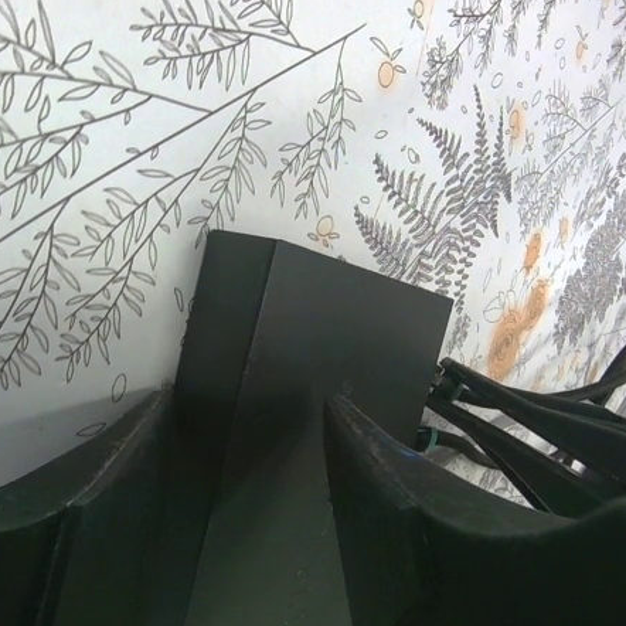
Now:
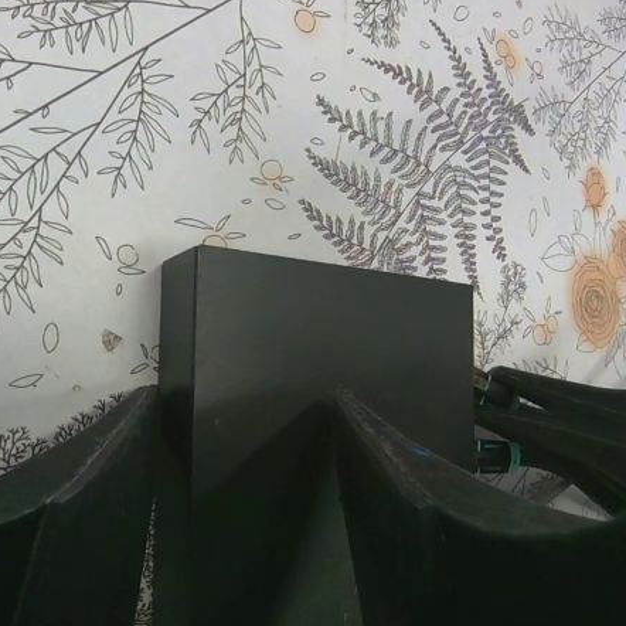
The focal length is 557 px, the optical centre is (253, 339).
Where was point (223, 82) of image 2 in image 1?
[308, 133]
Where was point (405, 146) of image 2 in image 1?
[425, 208]
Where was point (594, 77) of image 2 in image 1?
[562, 151]
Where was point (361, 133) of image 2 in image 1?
[398, 194]
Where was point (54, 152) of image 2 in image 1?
[154, 198]
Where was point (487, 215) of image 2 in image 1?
[460, 274]
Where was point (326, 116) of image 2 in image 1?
[377, 175]
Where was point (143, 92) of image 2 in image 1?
[243, 138]
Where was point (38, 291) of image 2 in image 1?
[116, 342]
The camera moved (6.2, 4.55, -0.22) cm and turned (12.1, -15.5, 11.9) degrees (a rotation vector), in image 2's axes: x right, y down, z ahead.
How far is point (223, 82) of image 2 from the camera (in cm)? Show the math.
Same point in image 1: (308, 133)
Lens distortion: small
Without the rotation = (308, 133) rotated by (-12.1, 15.5, -11.9) degrees = (427, 229)
Shift in x = 427 - 223 = 204 px
Pixels from centre = 427 - 253 = 174 px
Depth = (focal length · move right - pixels from centre · move ahead) / shift = (557 · 6.2 - 174 · (-0.22)) / 204 = (3453.4 - (-38.28)) / 204 = 3491.68 / 204 = 17.1 cm
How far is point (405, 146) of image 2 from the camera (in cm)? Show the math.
Same point in image 1: (425, 208)
Lens distortion: small
Without the rotation = (425, 208) rotated by (-12.1, 15.5, -11.9) degrees = (576, 268)
Shift in x = 576 - 405 = 171 px
Pixels from centre = 576 - 253 = 323 px
Depth = (focal length · move right - pixels from centre · move ahead) / shift = (557 · 6.2 - 323 · (-0.22)) / 171 = (3453.4 - (-71.06)) / 171 = 3524.46 / 171 = 20.6 cm
